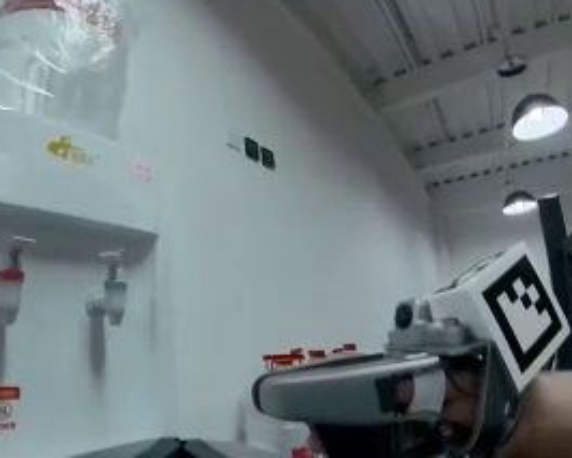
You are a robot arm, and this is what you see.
real distance the spot at (x=353, y=213) to the dispenser at (x=50, y=254):
219.6 cm
the spot at (x=345, y=170) distance from lens:
238.0 cm
the spot at (x=177, y=216) distance from the spot at (x=259, y=418):
71.3 cm
closest to lens, the spot at (x=353, y=213) or the dispenser at (x=50, y=254):
the dispenser at (x=50, y=254)
the spot at (x=259, y=418) range from camera:
95.0 cm
